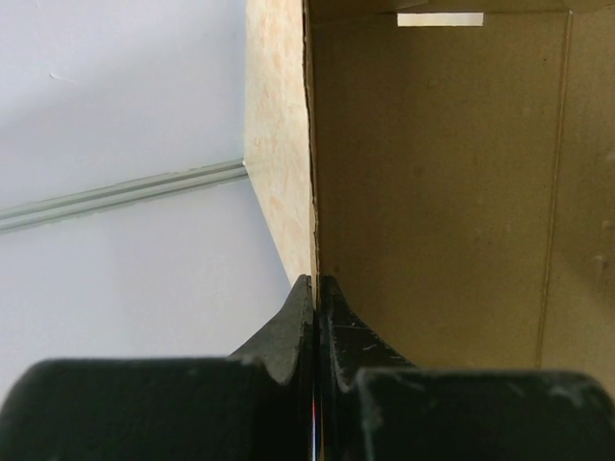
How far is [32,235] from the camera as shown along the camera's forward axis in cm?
72.5

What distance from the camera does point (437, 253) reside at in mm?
175

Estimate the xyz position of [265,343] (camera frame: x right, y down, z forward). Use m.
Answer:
(-0.009, 0.024, 0.088)

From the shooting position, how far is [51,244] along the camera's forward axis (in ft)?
2.37

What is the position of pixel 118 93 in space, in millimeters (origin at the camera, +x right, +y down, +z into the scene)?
(-270, -196, 598)

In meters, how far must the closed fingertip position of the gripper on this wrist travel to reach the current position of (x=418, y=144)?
0.07

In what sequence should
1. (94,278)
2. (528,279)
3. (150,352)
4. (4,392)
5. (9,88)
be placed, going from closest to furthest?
1. (4,392)
2. (528,279)
3. (9,88)
4. (150,352)
5. (94,278)

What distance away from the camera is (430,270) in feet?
0.58

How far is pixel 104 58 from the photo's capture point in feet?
1.78

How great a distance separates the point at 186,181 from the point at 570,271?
723 mm

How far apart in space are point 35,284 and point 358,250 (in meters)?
0.70

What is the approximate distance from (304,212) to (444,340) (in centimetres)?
35.9

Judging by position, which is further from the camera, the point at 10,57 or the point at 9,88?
the point at 9,88

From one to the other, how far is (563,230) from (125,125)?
645mm

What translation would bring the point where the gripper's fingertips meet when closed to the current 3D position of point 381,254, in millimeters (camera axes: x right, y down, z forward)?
(26, -10, 23)

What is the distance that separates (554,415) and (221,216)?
78.0 cm

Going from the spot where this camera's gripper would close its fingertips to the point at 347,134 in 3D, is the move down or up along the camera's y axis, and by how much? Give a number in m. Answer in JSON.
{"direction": "up", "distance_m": 0.056}

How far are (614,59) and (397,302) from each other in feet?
0.41

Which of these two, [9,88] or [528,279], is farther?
[9,88]

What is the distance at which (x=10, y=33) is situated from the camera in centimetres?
47.9

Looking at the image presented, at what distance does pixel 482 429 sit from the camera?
1.37 inches

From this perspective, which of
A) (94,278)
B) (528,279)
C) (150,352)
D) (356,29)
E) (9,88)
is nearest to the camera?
(356,29)

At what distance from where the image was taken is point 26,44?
0.49 m

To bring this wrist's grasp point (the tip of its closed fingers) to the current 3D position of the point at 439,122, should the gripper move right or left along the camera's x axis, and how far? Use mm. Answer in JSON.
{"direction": "right", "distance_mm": 48}

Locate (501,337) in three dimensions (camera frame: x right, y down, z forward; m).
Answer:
(0.087, 0.048, 0.183)

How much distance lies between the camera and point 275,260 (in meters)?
0.76
